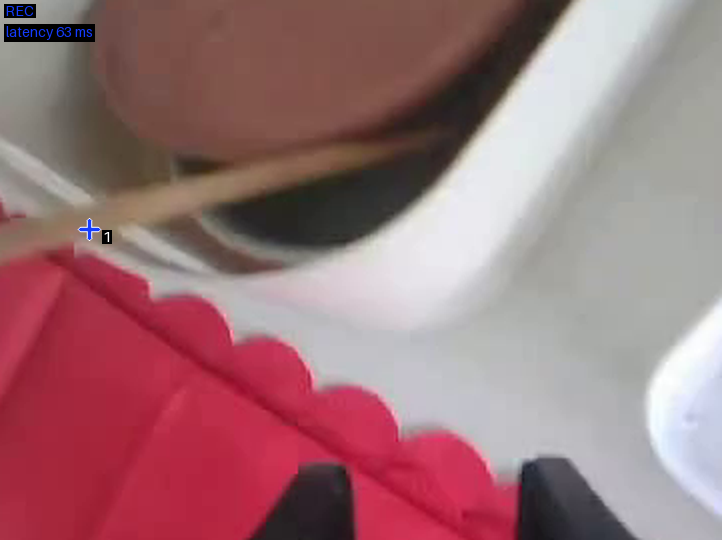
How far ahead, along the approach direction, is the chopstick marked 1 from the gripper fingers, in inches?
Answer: 3.2
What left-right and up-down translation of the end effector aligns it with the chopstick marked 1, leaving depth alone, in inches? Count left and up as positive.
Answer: (+2.6, +0.5)
